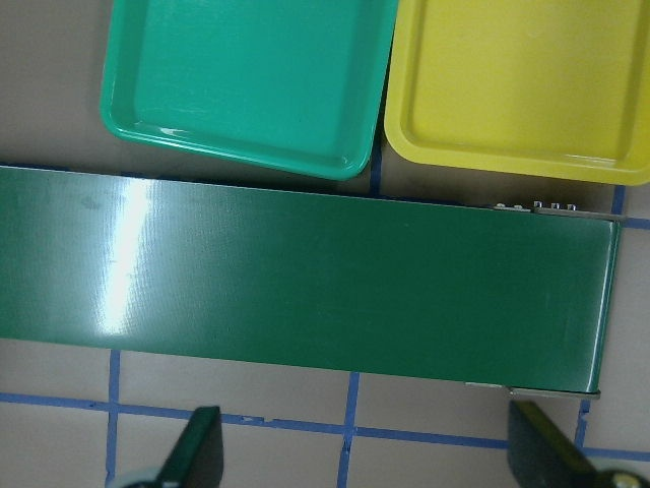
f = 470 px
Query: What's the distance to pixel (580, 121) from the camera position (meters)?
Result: 0.445 meters
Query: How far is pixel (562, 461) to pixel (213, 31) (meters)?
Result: 0.445 meters
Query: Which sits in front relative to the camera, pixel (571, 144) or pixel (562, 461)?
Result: Pixel (562, 461)
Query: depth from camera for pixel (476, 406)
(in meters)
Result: 0.481 meters
